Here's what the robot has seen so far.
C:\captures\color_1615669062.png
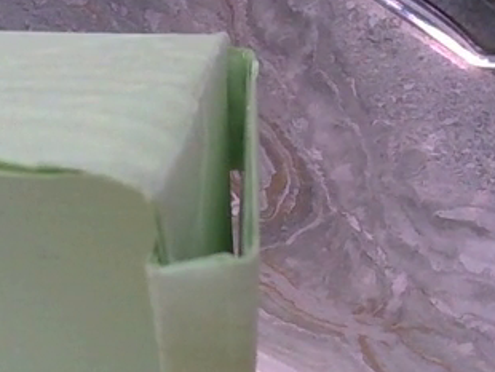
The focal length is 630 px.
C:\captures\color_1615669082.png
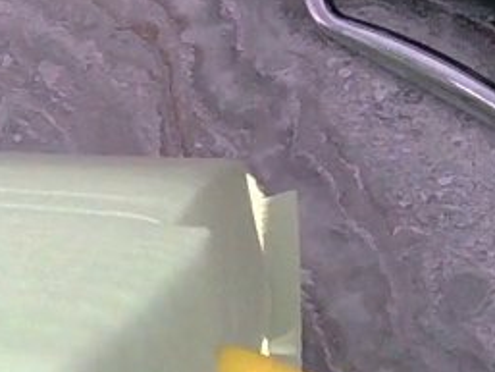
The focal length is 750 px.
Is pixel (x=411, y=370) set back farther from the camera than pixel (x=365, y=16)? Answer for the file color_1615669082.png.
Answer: Nope.
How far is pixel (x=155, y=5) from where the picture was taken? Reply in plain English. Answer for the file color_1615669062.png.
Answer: Pixel (x=155, y=5) sits about 301 mm away.
